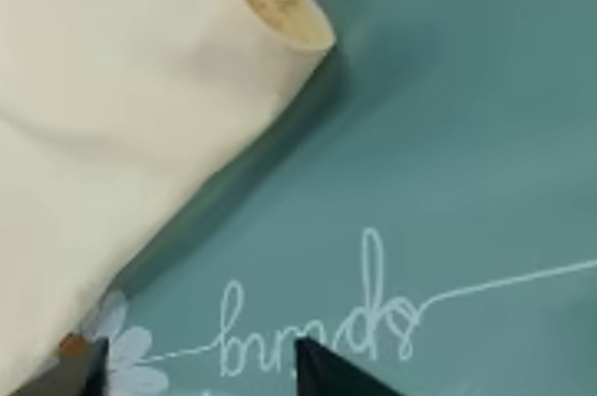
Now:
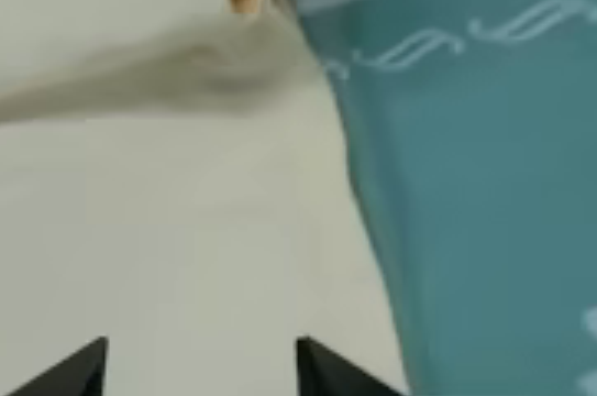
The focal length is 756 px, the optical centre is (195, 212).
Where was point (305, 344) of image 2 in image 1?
on the gripper
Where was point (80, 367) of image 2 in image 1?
on the gripper
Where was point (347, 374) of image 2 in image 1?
on the gripper
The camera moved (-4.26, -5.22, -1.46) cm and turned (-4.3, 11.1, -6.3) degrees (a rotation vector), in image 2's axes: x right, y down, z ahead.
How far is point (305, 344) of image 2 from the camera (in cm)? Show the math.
Match in image 1: it moves with the camera, so can't triangulate
Estimated depth ≈ 19.1 cm
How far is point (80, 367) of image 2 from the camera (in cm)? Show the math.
Match in image 1: it moves with the camera, so can't triangulate
Estimated depth ≈ 17.1 cm
